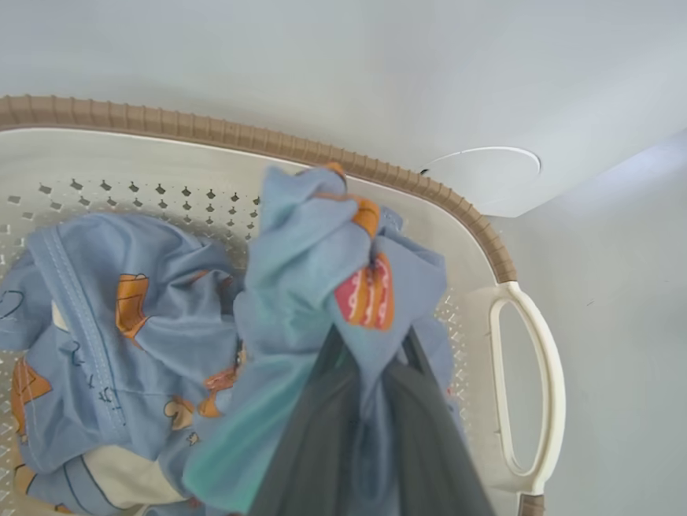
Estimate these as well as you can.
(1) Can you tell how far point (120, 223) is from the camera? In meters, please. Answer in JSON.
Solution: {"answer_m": 0.20}
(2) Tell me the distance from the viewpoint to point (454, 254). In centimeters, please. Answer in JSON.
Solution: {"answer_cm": 23}
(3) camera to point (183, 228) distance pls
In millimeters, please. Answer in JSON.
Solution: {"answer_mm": 248}
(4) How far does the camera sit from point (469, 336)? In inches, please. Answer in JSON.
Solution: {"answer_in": 9}
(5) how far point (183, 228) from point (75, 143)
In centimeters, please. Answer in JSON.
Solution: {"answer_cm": 8}
